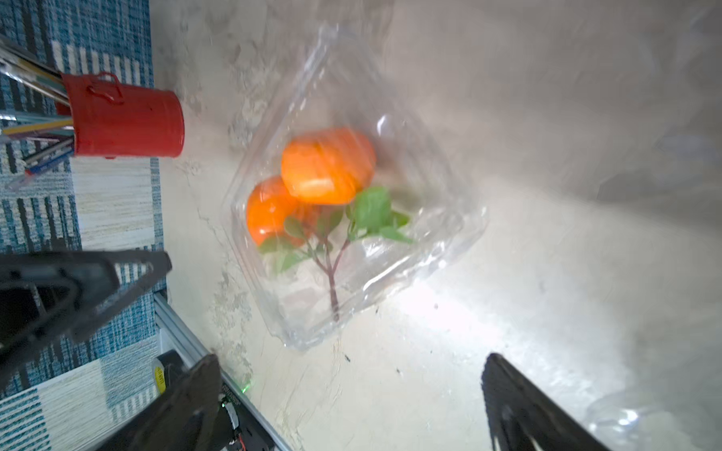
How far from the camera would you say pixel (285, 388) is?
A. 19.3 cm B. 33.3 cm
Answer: B
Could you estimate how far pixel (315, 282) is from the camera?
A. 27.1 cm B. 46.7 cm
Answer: A
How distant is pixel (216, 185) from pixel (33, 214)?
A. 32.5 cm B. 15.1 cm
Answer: A
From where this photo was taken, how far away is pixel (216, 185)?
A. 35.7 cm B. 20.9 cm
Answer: A
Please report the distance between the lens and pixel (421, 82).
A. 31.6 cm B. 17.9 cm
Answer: B
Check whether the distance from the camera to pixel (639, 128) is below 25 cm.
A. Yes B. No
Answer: A
